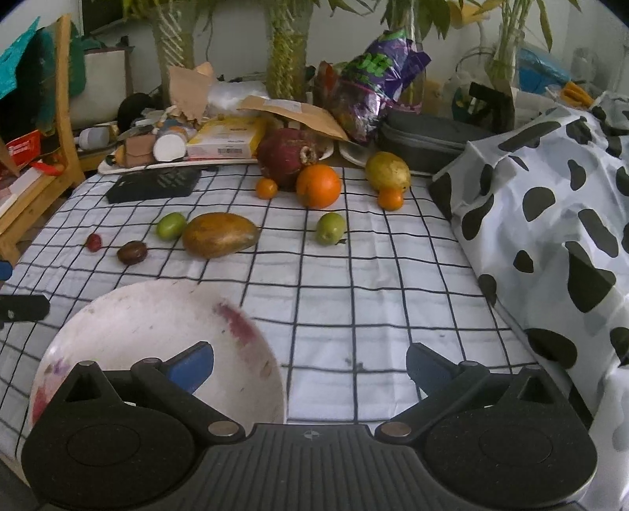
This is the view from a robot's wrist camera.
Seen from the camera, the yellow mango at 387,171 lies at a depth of 340 millimetres.
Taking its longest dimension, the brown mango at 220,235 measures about 73 millimetres.
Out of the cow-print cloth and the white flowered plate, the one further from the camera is the cow-print cloth.
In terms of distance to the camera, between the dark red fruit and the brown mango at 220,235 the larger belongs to the dark red fruit.
